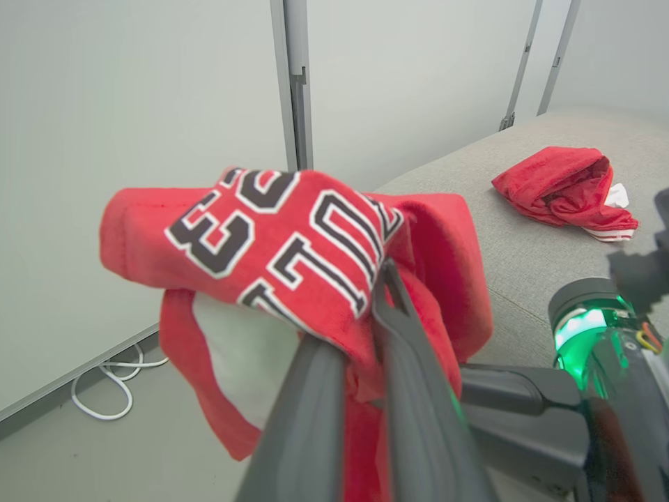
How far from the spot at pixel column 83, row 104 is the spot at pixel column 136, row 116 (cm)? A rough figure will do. 7 cm
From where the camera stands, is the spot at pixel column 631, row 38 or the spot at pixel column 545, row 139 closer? the spot at pixel column 545, row 139
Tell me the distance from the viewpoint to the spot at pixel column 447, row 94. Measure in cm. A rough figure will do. 105 cm
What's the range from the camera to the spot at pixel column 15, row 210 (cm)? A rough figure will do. 49 cm
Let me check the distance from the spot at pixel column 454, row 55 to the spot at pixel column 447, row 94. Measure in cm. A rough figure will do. 11 cm
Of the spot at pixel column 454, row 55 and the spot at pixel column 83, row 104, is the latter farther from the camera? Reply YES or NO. NO
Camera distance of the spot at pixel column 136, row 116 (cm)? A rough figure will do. 53 cm
